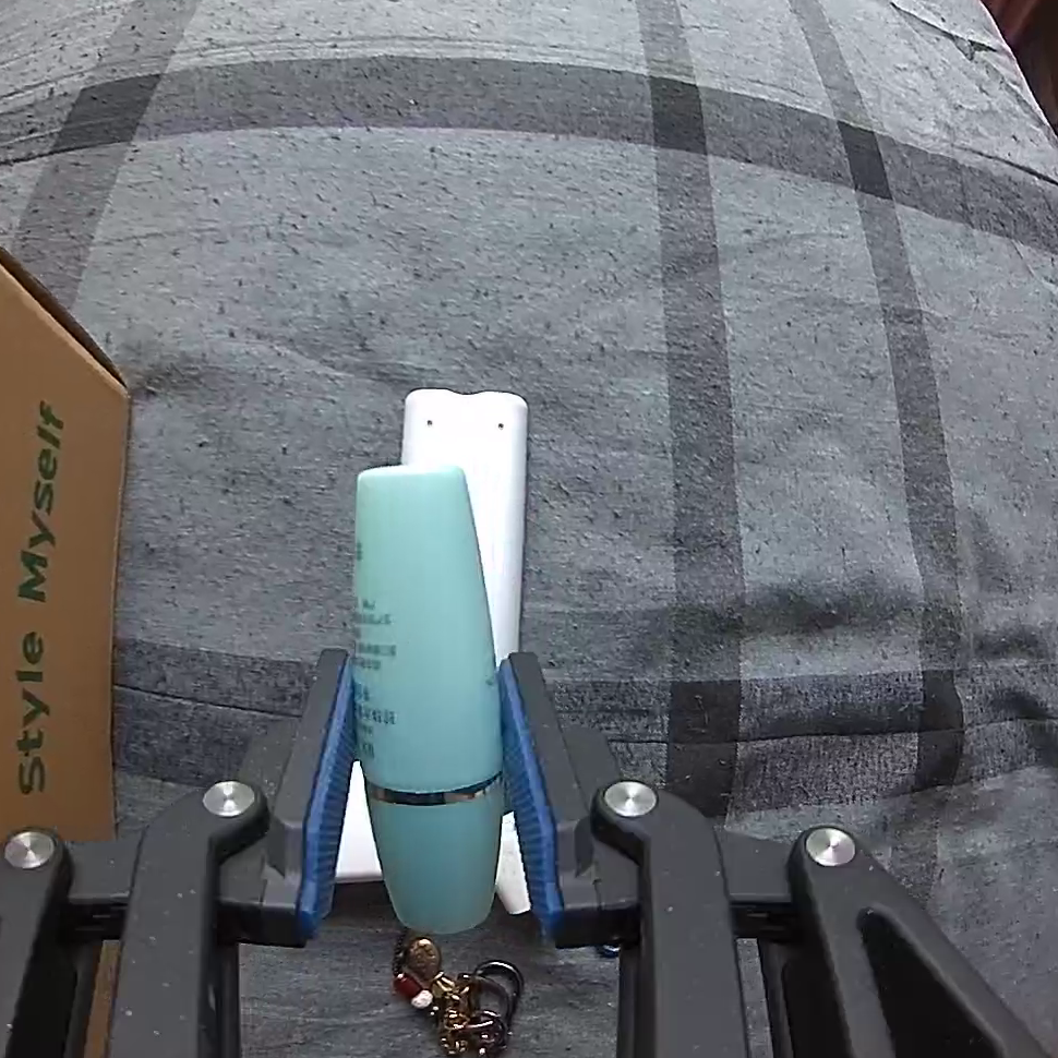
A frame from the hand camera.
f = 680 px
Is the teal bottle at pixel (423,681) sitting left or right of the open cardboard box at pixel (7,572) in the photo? right
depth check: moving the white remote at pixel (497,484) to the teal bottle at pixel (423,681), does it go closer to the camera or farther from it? closer
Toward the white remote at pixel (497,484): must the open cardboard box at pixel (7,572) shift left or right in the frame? right
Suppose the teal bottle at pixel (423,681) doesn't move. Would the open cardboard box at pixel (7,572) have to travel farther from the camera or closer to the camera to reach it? closer
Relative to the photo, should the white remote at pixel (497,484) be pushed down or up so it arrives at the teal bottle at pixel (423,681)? down
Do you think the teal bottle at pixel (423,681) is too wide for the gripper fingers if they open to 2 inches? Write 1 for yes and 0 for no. 0
